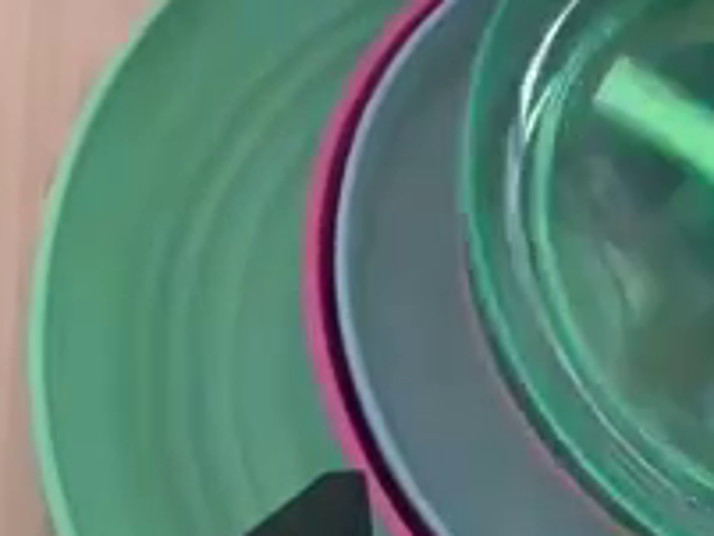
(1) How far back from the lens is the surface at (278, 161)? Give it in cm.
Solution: roughly 24.2 cm
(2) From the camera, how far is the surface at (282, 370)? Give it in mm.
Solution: roughly 221 mm
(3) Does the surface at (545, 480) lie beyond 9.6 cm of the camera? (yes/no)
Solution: yes
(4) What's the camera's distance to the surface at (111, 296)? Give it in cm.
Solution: roughly 21.1 cm
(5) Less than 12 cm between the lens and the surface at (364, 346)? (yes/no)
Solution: no
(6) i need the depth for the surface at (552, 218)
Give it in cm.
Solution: roughly 21.3 cm
